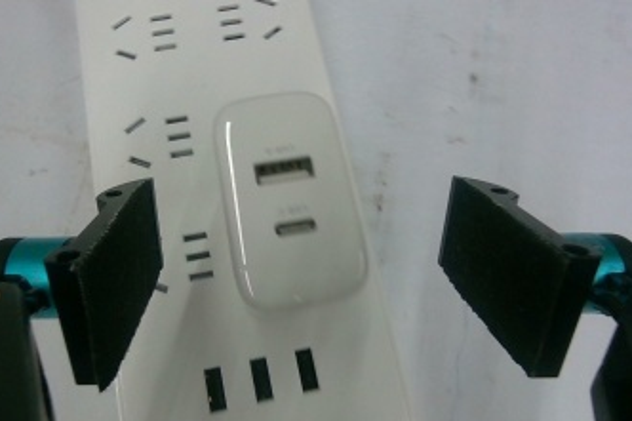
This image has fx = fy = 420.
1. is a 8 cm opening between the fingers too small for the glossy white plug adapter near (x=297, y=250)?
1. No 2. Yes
1
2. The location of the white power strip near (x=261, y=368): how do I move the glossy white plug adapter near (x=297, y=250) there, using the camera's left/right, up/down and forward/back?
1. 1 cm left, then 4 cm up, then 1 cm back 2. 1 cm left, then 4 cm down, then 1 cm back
2
